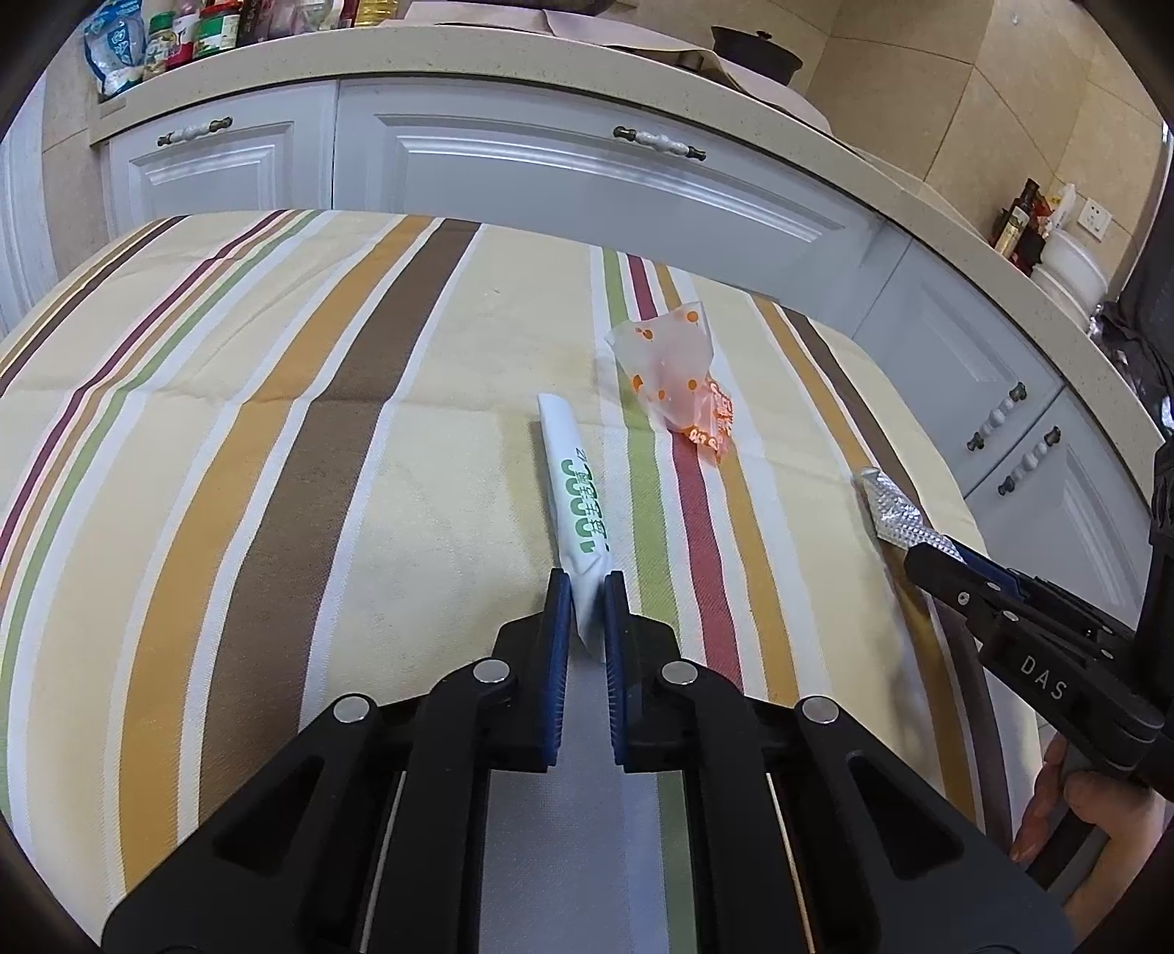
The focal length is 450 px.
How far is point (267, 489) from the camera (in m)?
0.13
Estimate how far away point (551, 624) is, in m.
0.09
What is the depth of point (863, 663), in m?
0.14
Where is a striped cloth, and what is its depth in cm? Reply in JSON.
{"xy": [271, 439], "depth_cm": 13.8}
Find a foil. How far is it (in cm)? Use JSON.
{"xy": [899, 518], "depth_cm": 17.8}
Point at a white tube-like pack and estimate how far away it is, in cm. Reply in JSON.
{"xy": [585, 555], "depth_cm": 13.2}
